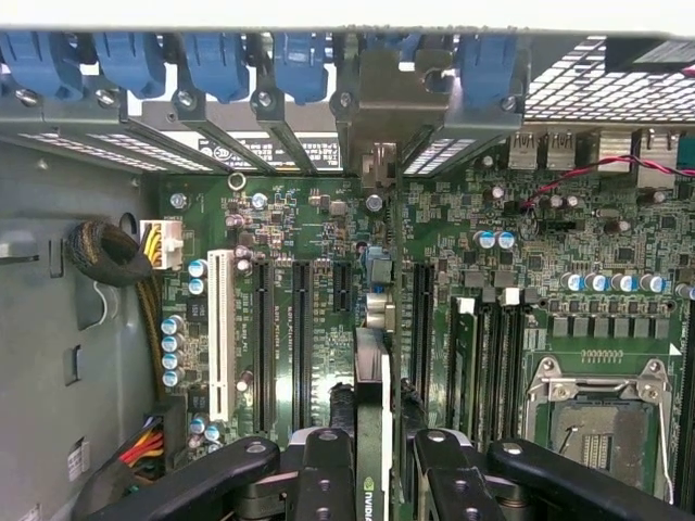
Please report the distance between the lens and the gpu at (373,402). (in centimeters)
12.7 cm.
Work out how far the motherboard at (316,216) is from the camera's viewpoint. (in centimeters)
21.7 cm.
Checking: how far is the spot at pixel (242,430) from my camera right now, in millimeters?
226 mm.
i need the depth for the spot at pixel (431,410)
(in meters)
0.223 m.
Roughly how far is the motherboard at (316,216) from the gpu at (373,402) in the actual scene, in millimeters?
114 mm.
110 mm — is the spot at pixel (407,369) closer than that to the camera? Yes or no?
No.
